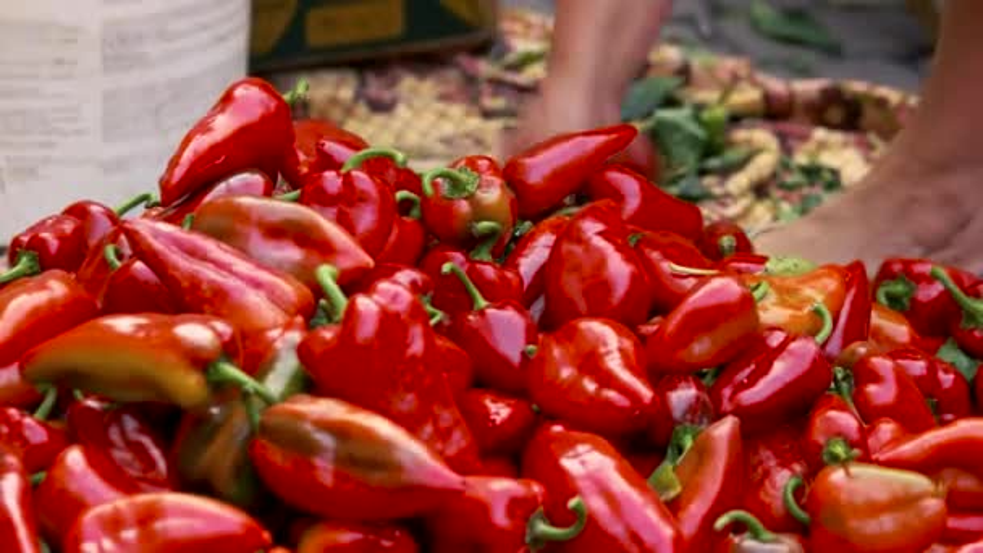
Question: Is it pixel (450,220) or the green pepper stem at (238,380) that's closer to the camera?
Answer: green pepper stem at (238,380)

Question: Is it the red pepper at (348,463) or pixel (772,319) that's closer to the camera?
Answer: red pepper at (348,463)

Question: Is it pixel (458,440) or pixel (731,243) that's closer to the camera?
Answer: pixel (458,440)

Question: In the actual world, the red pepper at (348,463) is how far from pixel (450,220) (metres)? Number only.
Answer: 0.28

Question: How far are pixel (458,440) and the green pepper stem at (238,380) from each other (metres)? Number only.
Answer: 0.12

